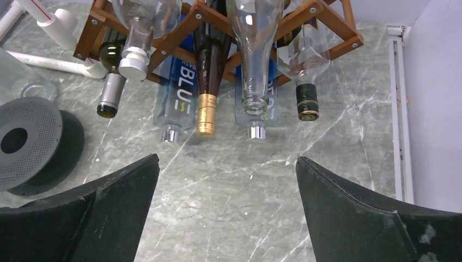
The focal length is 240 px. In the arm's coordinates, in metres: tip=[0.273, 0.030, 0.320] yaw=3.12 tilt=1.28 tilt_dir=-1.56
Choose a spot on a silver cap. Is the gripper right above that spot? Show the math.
Silver cap: at (255, 131)
Spot straight below the gripper: (252, 208)
Error right in the image ≈ 0.012 m
Error up in the image ≈ 0.117 m
Image right, in the arm's axes = (cos(yaw), sin(yaw)) = (cos(3.12), sin(3.12)) = (-1.000, 0.022)
Image up, in the arm's axes = (-sin(yaw), cos(yaw)) = (-0.022, -1.000)
Move = error right · image right + error up · image up = 0.012 · (-1.000, 0.022) + 0.117 · (-0.022, -1.000) = (-0.015, -0.117) m
New position = tip + move = (0.273, 0.030) + (-0.015, -0.117) = (0.258, -0.087) m
Distance to move = √((-0.015)² + (-0.117)²) = 0.118 m
Lined up (within 0.02 m)? 0.118 ≥ 0.02, so no
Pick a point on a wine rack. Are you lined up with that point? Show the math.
Wine rack: at (89, 43)
Spot straight below the gripper: (252, 208)
Error right in the image ≈ -0.252 m
Error up in the image ≈ 0.240 m
Image right, in the arm's axes = (cos(yaw), sin(yaw)) = (cos(3.12), sin(3.12)) = (-1.000, 0.022)
Image up, in the arm's axes = (-sin(yaw), cos(yaw)) = (-0.022, -1.000)
Move = error right · image right + error up · image up = -0.252 · (-1.000, 0.022) + 0.240 · (-0.022, -1.000) = (0.247, -0.246) m
New position = tip + move = (0.273, 0.030) + (0.247, -0.246) = (0.520, -0.216) m
Distance to move = √(0.247² + (-0.246)²) = 0.349 m
Lined up (within 0.02 m)? 0.349 ≥ 0.02, so no
